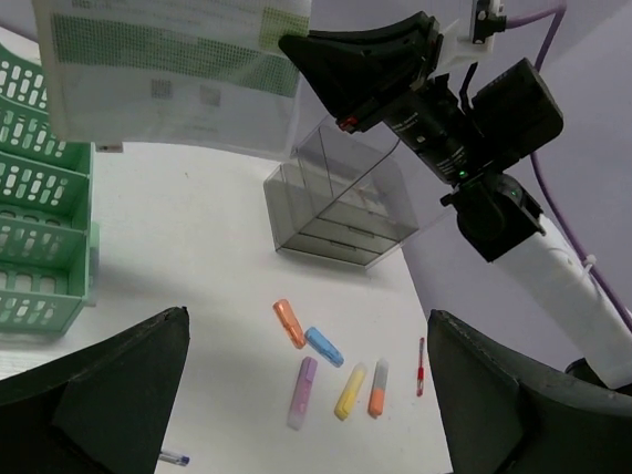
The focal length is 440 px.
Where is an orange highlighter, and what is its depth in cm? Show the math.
Pixel: (281, 307)
Edges: (279, 300), (302, 347)
Size in pixels = sqrt((302 - 279)**2 + (347 - 300)**2) = 52 px
Actual size ~ 8.6 cm
Distance from the camera = focal length * actual size / size in pixels = 440 * 8.6 / 52 = 72.8 cm
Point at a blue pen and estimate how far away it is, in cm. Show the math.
Pixel: (319, 342)
Edges: (307, 330), (341, 365)
Size in pixels = sqrt((341 - 307)**2 + (365 - 330)**2) = 49 px
Actual size ~ 8.6 cm
Distance from the camera = focal length * actual size / size in pixels = 440 * 8.6 / 49 = 77.2 cm
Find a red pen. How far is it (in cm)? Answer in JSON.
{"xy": [420, 390], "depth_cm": 87.0}
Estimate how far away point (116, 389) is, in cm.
10.0
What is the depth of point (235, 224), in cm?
76.1
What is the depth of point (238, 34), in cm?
36.1
